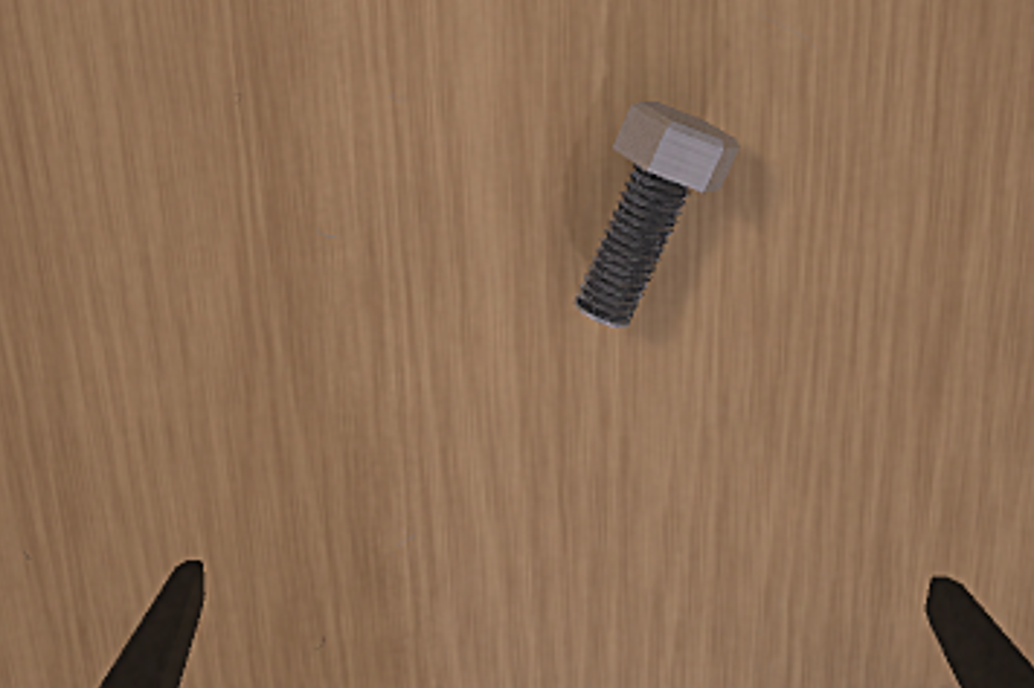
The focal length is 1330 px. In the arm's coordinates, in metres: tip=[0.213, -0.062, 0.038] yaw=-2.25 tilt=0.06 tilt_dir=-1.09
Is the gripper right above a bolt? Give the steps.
Bolt: pixel (652, 204)
Spot straight below the gripper: (507, 241)
Error right in the picture ≈ 0.021 m
Error up in the picture ≈ 0.009 m
Picture right, in the arm's axes = (cos(yaw), sin(yaw)) = (cos(-2.25), sin(-2.25)) = (-0.628, -0.778)
Picture up, in the arm's axes = (-sin(yaw), cos(yaw)) = (0.778, -0.628)
Move = error right × picture right + error up × picture up = 0.021 × (-0.628, -0.778) + 0.009 × (0.778, -0.628) = (-0.006, -0.022) m
Target = tip + move = (0.213, -0.062) + (-0.006, -0.022) = (0.207, -0.084) m
Distance to move = √((-0.006)² + (-0.022)²) = 0.023 m
Lined up (within 0.02 m)? 0.023 ≥ 0.02, so no
